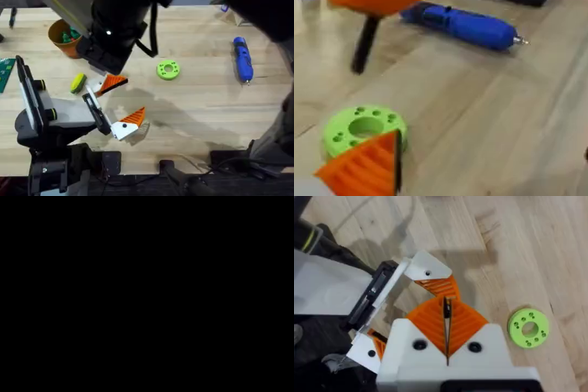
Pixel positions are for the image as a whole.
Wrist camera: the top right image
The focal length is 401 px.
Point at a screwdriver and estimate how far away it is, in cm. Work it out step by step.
Location: (462, 26)
Edge pixels: (457, 39), (465, 11)
Size in the image = sqrt((465 - 457)**2 + (39 - 11)**2) = 29 px
True size ~ 4.4 cm
Distance from the camera = focal length * true size / size in the image = 401 * 4.4 / 29 = 60.8 cm
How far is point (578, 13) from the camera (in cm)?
76.2
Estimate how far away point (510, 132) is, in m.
0.465
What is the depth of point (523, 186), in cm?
39.6
